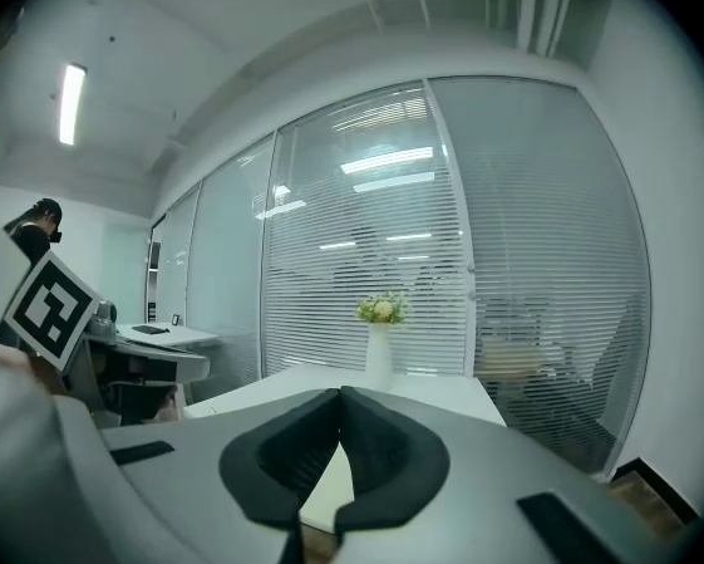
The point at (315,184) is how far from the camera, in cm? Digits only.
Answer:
98.1
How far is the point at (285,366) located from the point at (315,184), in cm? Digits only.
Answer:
100.7
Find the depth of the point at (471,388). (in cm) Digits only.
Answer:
51.7
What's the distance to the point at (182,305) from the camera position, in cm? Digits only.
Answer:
140.4
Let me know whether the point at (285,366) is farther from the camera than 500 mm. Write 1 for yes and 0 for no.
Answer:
1
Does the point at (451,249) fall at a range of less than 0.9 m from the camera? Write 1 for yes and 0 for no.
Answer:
1
